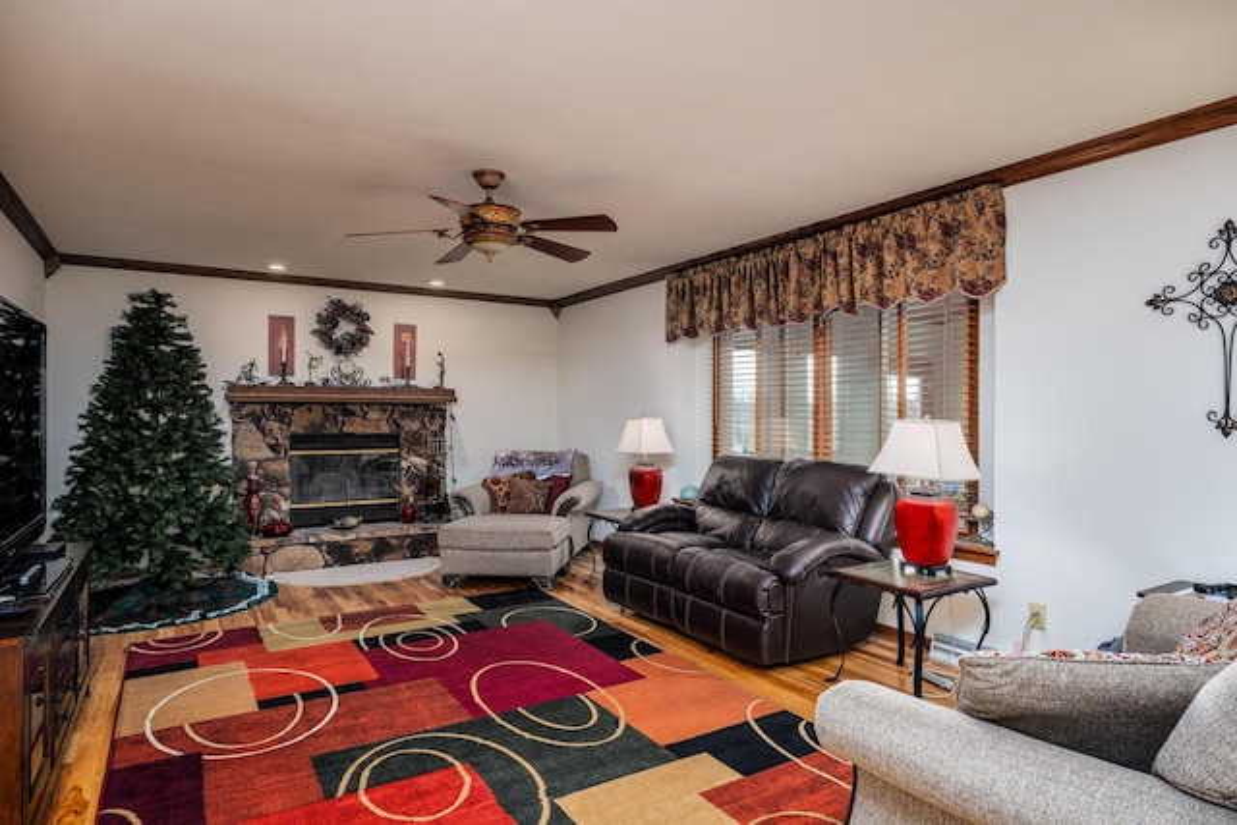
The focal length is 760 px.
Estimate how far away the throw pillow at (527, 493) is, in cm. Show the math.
Endpoints: (507, 495), (549, 495)
Actual size ≈ 33.5 cm
Size in the image = 549 − 507 = 42 px
Depth = focal length × actual size ÷ size in the image = 760 × 33.5 ÷ 42 = 606.2 cm
